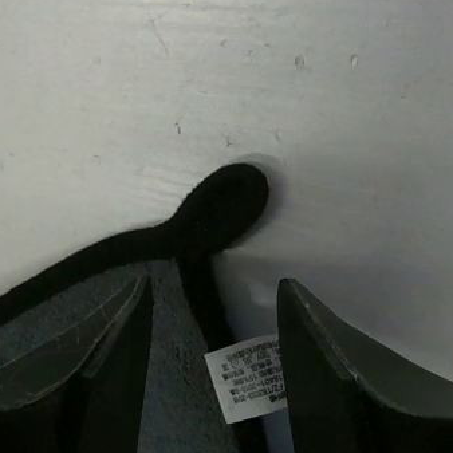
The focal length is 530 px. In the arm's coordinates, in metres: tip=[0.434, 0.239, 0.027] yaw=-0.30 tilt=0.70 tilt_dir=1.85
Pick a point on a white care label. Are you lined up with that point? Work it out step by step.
White care label: pixel (244, 370)
Spot straight below the gripper: (235, 272)
Offset right in the image ~ 0.010 m
Offset up in the image ~ -0.022 m
Image right, in the arm's axes = (cos(yaw), sin(yaw)) = (cos(-0.30), sin(-0.30)) = (0.955, -0.296)
Image up, in the arm's axes = (-sin(yaw), cos(yaw)) = (0.296, 0.955)
Move = offset right * image right + offset up * image up = 0.010 * (0.955, -0.296) + (-0.022) * (0.296, 0.955) = (0.003, -0.024) m
Target = tip + move = (0.434, 0.239) + (0.003, -0.024) = (0.437, 0.215) m
Distance to move = sqrt(0.003**2 + (-0.024)**2) = 0.024 m
Lined up (within 0.02 m)? 0.024 >= 0.02, so no
